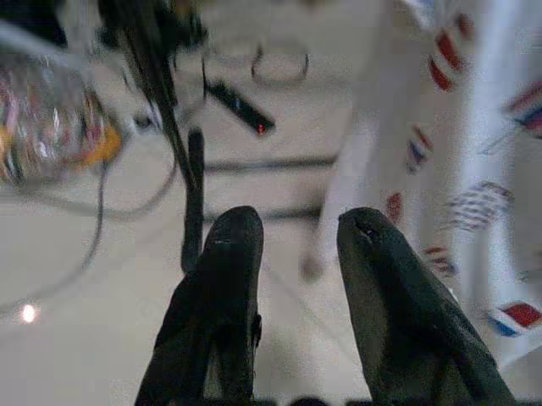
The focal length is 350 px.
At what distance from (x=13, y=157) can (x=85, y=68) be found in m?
0.26

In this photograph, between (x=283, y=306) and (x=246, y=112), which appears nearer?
(x=283, y=306)

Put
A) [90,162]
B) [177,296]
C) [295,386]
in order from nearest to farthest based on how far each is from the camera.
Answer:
1. [177,296]
2. [295,386]
3. [90,162]

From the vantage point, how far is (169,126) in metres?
0.68

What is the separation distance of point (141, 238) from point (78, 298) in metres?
0.17

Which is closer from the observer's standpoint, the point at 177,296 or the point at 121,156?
the point at 177,296

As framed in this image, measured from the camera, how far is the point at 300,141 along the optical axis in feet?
3.06

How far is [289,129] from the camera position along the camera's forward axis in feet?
3.13

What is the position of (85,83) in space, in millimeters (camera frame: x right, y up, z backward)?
(-450, 277, -804)

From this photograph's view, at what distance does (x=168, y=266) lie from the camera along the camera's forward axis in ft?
2.44

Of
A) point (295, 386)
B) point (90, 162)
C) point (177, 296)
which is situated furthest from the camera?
point (90, 162)

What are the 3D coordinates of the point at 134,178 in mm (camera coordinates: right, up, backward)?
(-354, 58, -856)

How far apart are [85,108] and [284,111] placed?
50.7 cm

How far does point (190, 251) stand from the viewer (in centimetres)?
73.2

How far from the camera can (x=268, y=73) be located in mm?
1077

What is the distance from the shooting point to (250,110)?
3.244 ft

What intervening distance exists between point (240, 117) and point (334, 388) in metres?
0.71

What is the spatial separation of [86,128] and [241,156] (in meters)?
0.37

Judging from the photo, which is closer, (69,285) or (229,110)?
(69,285)

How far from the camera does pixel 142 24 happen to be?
0.48 m

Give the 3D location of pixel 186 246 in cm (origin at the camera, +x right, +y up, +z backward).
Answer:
(-19.2, -9.7, -74.0)

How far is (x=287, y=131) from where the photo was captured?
0.95 m

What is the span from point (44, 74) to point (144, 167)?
11.80 inches
